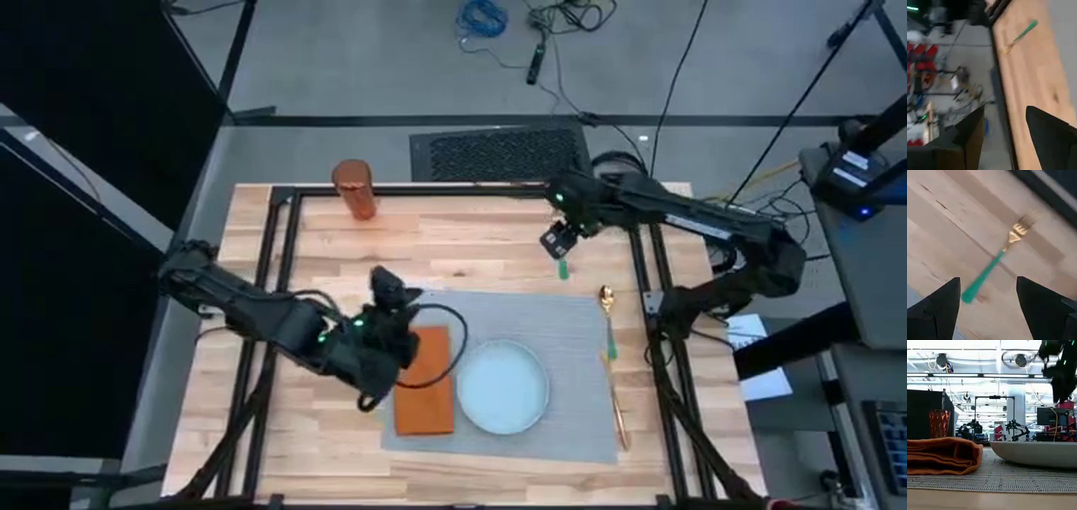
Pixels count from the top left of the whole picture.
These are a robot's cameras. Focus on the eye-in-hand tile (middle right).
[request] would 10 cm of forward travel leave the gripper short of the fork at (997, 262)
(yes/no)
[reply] yes
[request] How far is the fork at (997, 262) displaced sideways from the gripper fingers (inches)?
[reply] 1.2 in right
